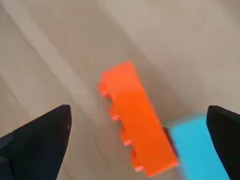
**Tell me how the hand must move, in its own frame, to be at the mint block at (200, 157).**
1.4 in right, 1.0 in down and 0.0 in forward

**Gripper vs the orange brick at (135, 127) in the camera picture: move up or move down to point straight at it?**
down

